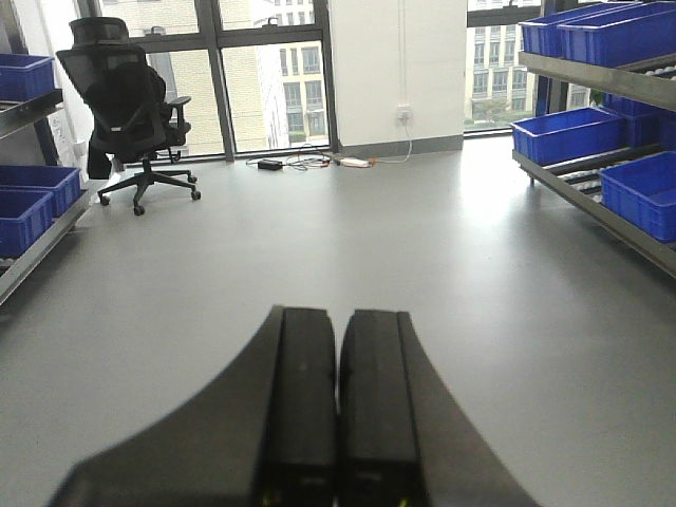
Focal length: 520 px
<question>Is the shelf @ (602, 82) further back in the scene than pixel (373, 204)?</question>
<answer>no</answer>
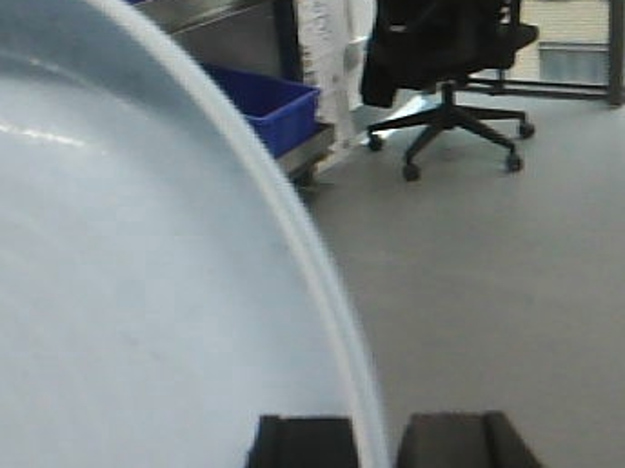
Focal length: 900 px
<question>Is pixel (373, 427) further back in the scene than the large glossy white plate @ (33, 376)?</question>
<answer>no</answer>
